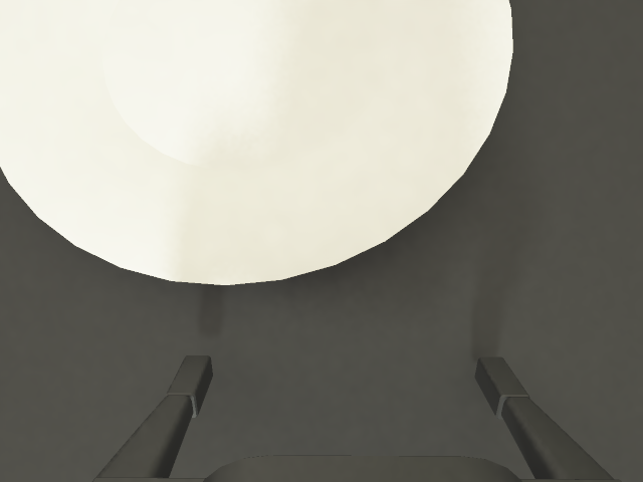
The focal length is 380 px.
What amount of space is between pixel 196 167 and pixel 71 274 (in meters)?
0.07

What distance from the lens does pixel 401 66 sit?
177 mm

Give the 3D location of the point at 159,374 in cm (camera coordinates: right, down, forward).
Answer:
(-6.6, 5.4, 15.4)

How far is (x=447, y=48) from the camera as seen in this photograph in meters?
0.17

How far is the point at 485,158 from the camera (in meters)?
0.17

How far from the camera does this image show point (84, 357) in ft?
0.51

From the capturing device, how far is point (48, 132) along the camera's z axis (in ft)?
0.56

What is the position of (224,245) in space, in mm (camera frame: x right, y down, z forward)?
(-39, 2, 153)

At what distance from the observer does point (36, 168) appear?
163mm

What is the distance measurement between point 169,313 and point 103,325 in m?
0.03

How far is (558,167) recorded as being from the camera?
0.555 ft

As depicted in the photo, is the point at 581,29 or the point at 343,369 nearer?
the point at 343,369

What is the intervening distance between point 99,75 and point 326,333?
16.4 centimetres

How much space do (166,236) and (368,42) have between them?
131 millimetres

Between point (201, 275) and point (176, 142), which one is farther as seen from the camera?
point (176, 142)

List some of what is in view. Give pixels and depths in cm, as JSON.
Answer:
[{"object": "plate", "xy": [243, 125], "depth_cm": 17.5}]

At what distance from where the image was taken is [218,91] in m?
0.18
